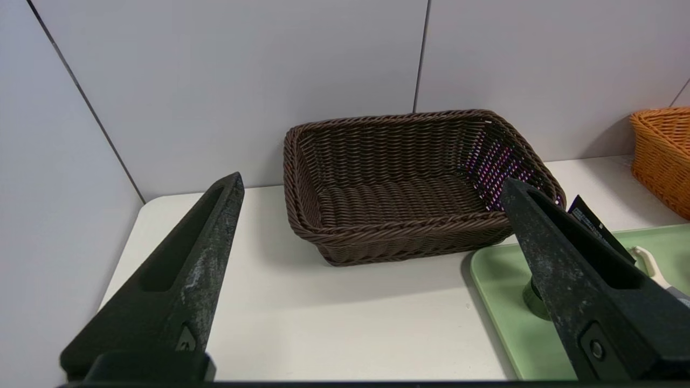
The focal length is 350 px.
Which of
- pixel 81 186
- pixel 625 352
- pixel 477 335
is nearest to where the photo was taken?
pixel 625 352

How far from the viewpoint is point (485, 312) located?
376mm

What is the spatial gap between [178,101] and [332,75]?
0.192 metres

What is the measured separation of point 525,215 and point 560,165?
0.547 metres

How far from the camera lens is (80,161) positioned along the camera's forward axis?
0.387 metres

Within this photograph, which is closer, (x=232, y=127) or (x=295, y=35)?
(x=295, y=35)

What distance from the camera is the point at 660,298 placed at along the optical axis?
71 millimetres

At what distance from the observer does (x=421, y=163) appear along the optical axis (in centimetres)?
51.1

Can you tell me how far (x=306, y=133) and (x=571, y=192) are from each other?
0.400 metres

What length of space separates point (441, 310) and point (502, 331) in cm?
6.3

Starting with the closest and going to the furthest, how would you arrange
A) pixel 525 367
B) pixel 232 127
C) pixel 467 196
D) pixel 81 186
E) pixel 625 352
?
pixel 625 352 < pixel 525 367 < pixel 81 186 < pixel 232 127 < pixel 467 196

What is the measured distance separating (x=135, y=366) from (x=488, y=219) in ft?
1.113

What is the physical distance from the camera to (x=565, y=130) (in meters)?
0.529

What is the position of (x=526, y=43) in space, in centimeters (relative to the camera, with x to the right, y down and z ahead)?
(22.5, -18.9, 42.7)

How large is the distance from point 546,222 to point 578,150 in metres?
0.576

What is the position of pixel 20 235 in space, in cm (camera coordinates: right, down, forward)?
(-28.1, 3.4, 29.8)

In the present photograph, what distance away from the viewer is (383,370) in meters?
0.334

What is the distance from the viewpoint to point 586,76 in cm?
46.8

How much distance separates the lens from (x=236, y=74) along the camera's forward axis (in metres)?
0.410

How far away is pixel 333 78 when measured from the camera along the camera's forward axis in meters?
0.429

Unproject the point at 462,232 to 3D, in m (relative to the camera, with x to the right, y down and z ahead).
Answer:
(0.130, 0.040, 0.382)

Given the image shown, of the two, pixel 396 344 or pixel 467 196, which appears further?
pixel 467 196

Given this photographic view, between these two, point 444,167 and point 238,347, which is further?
point 444,167
